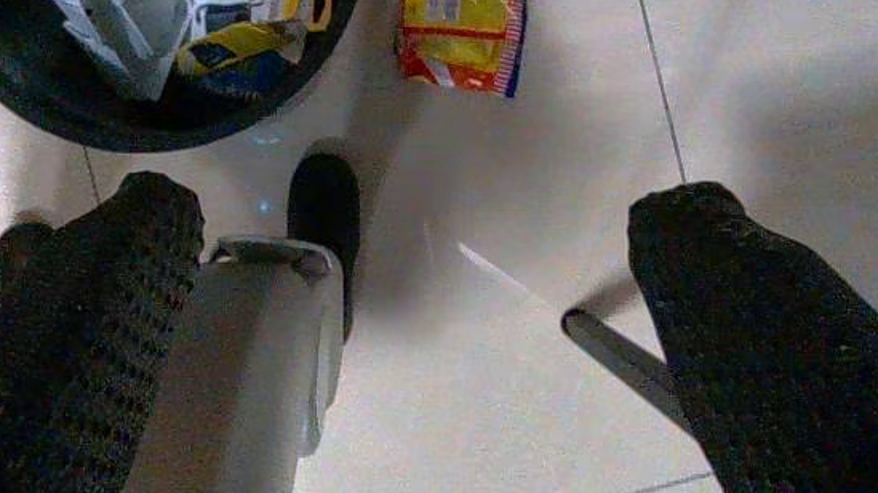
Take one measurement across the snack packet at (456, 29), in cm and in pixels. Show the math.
Actual span: about 11.2 cm
Edges: (400, 21), (523, 40)
Span in the image = sqrt((523 - 400)^2 + (40 - 21)^2) = 124 px
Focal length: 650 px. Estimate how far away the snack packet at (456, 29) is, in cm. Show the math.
Distance = focal length * actual span / span in the image = 650 * 11.2 / 124 = 58.7 cm
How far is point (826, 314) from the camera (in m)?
0.06
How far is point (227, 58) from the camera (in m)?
0.52
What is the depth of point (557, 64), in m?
0.61
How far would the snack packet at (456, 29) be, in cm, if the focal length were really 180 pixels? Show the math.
Distance = focal length * actual span / span in the image = 180 * 11.2 / 124 = 16.3 cm
